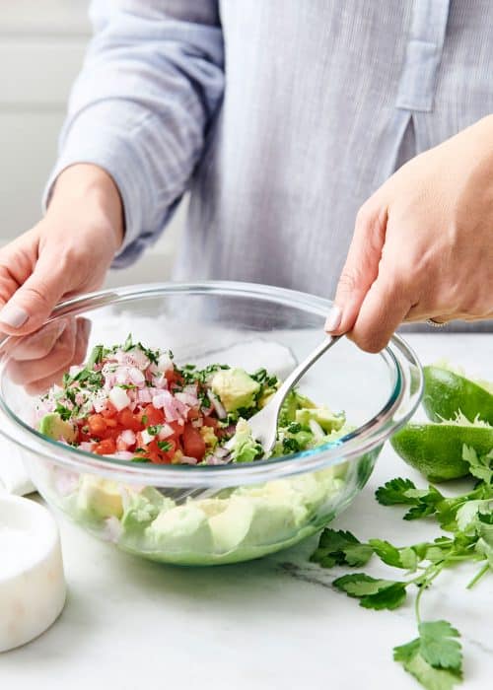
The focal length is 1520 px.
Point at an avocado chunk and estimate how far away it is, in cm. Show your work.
Position in the image: (179, 530)
Opposite edges: (145, 533), (209, 528)
Size in the image = sqrt((209 - 145)**2 + (533 - 528)**2) = 64 px
Physical size ~ 3.4 cm
Distance = focal length * physical size / size in the image = 1520 * 3.4 / 64 = 80.8 cm
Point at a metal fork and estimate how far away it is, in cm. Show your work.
Position in the image: (260, 420)
Opposite edges: (181, 501), (339, 335)
Size in the image = sqrt((339 - 181)**2 + (501 - 335)**2) = 229 px
Physical size ~ 13.3 cm
Distance = focal length * physical size / size in the image = 1520 * 13.3 / 229 = 88.3 cm
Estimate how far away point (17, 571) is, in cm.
78.0
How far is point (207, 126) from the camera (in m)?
1.273
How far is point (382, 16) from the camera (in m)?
1.099
